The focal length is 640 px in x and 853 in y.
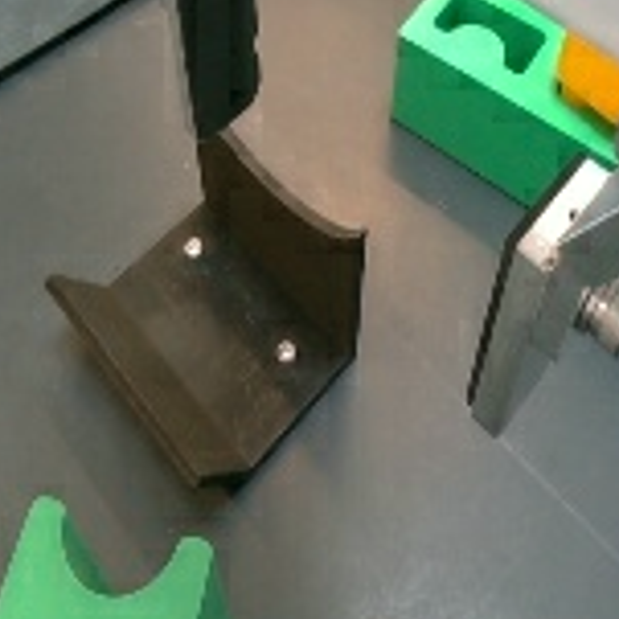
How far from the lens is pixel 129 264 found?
1.226 ft

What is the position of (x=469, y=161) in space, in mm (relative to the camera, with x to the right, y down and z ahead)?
(101, -70, 406)

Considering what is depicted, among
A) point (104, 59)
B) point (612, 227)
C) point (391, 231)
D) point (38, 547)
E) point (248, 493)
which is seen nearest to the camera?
point (612, 227)

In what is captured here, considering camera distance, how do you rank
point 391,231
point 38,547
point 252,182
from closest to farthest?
point 38,547 < point 252,182 < point 391,231

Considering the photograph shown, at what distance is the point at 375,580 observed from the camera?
0.947 ft

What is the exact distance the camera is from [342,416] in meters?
0.328

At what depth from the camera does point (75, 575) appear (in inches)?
7.44

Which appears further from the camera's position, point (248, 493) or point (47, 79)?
point (47, 79)

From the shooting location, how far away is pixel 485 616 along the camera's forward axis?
28.1 cm

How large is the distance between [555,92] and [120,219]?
0.853 ft

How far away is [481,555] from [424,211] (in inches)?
6.52

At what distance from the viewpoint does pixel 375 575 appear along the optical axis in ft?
0.949

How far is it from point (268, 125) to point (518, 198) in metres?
0.164

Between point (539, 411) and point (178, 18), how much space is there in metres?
0.251

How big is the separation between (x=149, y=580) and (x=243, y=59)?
19.8cm

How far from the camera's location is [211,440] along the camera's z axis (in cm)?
30.1

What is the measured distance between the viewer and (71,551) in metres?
0.200

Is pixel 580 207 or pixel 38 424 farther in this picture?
pixel 38 424

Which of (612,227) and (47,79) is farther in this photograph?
(47,79)

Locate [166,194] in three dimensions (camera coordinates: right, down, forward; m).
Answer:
(-0.088, -0.053, 0.399)

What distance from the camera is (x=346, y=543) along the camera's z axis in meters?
0.296

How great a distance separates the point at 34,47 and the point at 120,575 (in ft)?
0.994

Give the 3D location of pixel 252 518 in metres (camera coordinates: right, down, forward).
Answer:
(-0.027, 0.075, 0.302)
